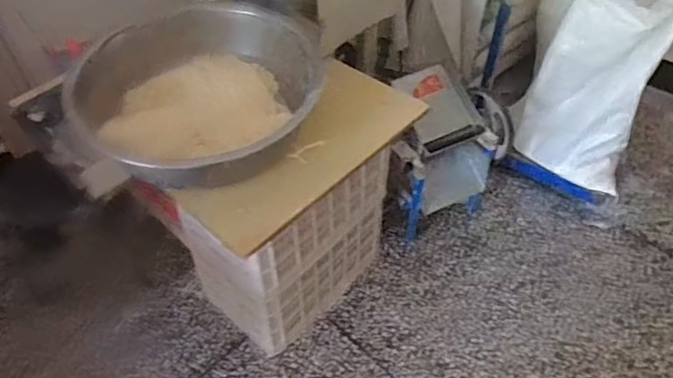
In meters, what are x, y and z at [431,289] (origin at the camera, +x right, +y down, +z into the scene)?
(0.278, 0.303, 1.634)

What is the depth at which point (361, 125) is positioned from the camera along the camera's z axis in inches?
50.93

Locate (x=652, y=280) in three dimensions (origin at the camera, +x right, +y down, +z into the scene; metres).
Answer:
(0.921, 0.268, 1.673)

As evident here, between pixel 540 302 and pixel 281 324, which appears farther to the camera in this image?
pixel 540 302

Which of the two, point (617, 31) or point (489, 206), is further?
point (489, 206)

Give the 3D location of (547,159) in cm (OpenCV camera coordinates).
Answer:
(66.8, -9.5, 178.3)

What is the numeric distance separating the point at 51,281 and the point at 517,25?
197.7 centimetres

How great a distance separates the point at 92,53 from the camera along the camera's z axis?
1.077 metres

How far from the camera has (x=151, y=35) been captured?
1202 millimetres

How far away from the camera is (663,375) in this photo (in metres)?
1.483

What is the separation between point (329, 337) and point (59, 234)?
0.914m

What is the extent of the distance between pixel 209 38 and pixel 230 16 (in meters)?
0.076

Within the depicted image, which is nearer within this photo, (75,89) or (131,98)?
(75,89)

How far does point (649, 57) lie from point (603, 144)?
12.27 inches

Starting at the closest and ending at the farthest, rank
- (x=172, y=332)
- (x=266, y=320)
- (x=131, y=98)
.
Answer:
(x=131, y=98)
(x=266, y=320)
(x=172, y=332)

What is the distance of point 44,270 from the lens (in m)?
1.599

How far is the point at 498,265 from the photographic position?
169.9 cm

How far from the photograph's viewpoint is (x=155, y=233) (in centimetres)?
168.2

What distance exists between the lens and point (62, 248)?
1623 millimetres

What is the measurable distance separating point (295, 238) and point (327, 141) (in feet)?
0.792

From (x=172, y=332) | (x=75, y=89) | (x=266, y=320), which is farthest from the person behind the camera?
(x=172, y=332)

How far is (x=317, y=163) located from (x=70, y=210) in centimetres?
90.3

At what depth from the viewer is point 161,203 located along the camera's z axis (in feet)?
5.446
